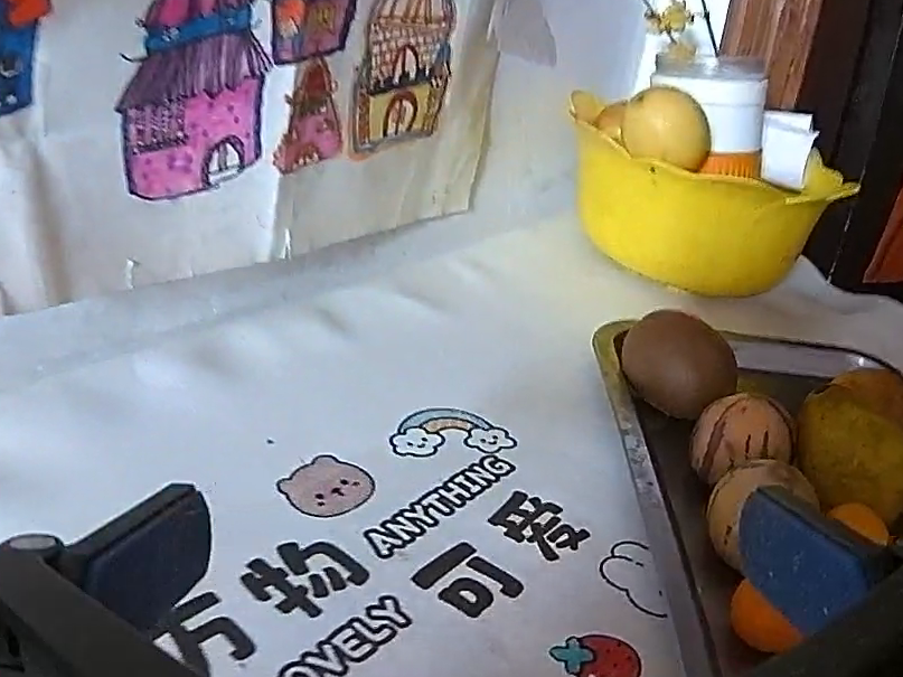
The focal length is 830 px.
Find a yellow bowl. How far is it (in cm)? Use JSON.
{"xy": [687, 229], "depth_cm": 51.8}
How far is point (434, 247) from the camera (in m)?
0.55
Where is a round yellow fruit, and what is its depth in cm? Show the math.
Pixel: (662, 123)
Edges: (625, 114), (709, 137)
Apparent size = √((709 - 625)² + (137 - 114)²) = 87 px
Real size ≈ 5.4 cm
Depth = focal length · real size / apparent size = 830 · 5.4 / 87 = 51.5 cm
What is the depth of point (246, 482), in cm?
31.0
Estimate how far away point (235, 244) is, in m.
0.39
